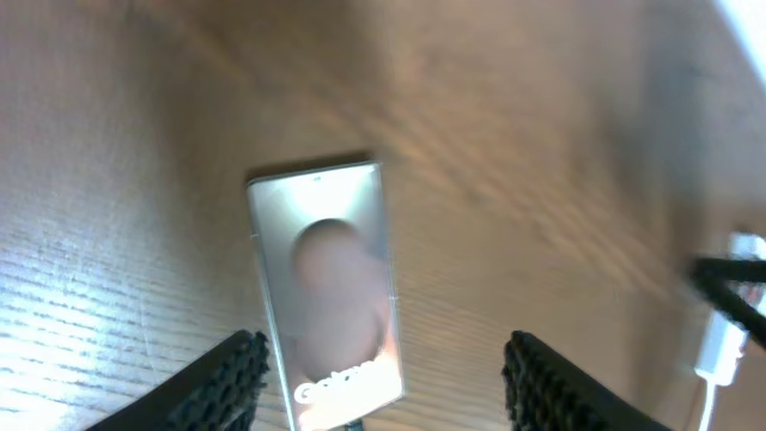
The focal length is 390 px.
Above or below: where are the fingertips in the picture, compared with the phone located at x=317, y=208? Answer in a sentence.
In the picture, the fingertips are below the phone located at x=317, y=208.
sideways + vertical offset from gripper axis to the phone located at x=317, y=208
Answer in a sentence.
The in-plane displacement from the gripper axis to the phone located at x=317, y=208 amounts to 38 mm left and 20 mm down.
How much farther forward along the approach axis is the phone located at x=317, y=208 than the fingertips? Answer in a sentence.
For the fingertips to be even with the phone located at x=317, y=208, the arm must advance 127 mm.
